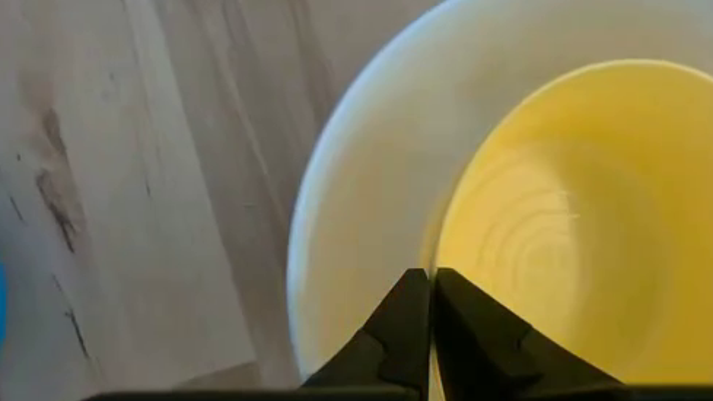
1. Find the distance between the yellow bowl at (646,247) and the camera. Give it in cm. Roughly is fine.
15
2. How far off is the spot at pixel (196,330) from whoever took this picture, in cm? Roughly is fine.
17
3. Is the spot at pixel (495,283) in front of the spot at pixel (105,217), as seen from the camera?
yes
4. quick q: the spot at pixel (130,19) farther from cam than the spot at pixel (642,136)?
yes
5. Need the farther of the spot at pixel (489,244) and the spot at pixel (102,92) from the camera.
spot at pixel (102,92)
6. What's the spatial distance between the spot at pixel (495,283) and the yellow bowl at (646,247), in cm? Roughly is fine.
5
